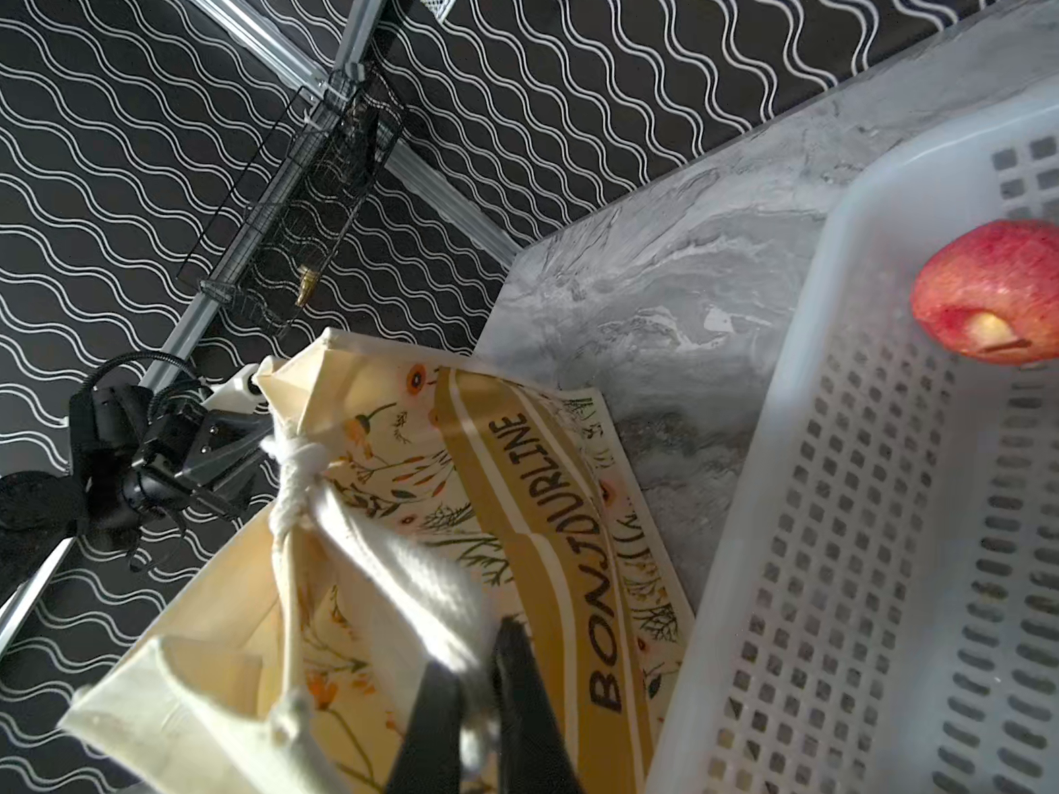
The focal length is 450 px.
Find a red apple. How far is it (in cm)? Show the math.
Position in the image: (1017, 293)
Opposite edges: (1016, 221), (1016, 364)
Apparent span = 364 - 221 = 143 px
True span ≈ 5.7 cm
Distance = focal length × true span / apparent span = 450 × 5.7 / 143 = 17.9 cm
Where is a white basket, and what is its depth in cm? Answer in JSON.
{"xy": [918, 650], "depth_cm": 20.5}
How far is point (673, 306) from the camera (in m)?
0.447
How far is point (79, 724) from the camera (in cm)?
15.8
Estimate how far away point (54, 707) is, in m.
0.581
